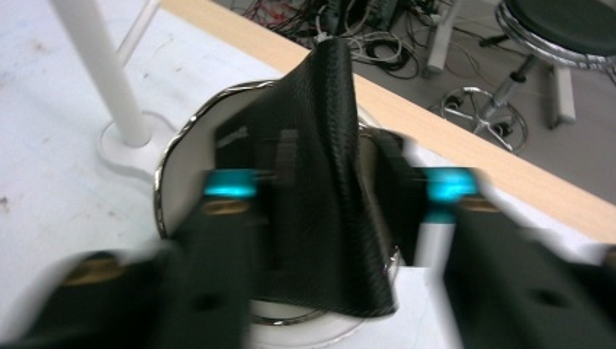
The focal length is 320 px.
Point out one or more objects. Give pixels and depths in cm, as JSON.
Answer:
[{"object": "upright post", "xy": [102, 64], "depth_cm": 18.9}, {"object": "black leather wallet", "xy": [327, 204], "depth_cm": 10.2}, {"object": "white bowl", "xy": [167, 160], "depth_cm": 16.2}]

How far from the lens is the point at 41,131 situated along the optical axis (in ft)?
0.851

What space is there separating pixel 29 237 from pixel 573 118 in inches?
64.67

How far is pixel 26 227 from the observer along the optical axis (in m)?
0.217

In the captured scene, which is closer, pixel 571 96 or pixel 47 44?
pixel 47 44

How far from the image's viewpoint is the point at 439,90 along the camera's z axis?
4.413ft

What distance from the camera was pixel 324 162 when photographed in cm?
10.1

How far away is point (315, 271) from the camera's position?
0.118 metres

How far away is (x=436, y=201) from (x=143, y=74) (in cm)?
32.0

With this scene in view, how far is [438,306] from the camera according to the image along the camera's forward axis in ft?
0.739

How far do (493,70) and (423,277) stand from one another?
158.1 centimetres

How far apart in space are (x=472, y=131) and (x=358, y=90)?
0.894 meters

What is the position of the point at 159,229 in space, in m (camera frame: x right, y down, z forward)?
(-0.073, 0.027, 0.155)

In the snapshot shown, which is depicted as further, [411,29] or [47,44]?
[411,29]

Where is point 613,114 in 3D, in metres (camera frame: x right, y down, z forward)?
(1.378, -0.270, 1.414)

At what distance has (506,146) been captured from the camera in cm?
108.7

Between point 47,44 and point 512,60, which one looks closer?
point 47,44

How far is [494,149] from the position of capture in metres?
0.349
